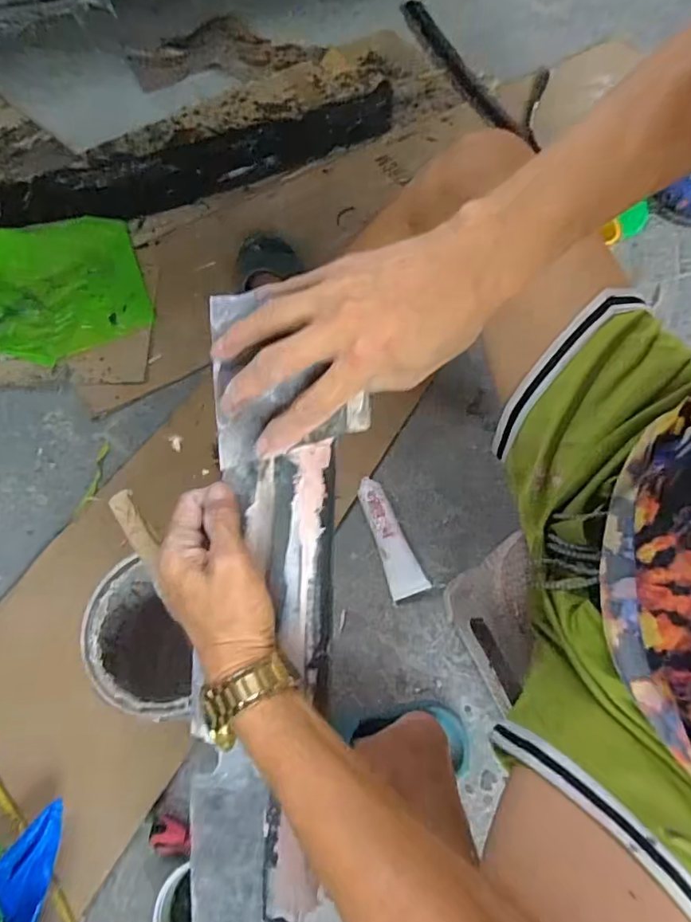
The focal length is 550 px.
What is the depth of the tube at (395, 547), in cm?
76.3
